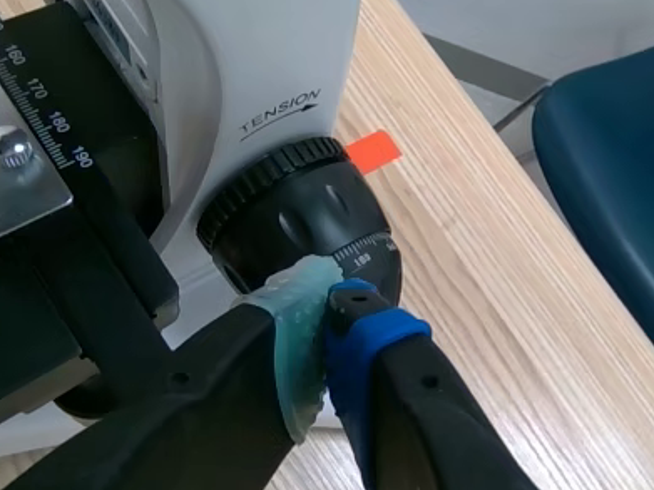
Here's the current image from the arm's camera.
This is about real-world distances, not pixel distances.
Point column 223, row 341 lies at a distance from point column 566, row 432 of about 28.8 centimeters.
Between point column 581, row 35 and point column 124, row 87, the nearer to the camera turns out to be point column 124, row 87.
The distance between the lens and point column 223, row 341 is 10.1 centimeters.
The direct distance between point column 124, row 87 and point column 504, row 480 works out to 14.9 centimeters.
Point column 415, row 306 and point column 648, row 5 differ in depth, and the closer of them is point column 415, row 306.
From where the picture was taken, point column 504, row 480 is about 6.8 centimeters away.
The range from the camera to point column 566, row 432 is 33.6 centimeters.
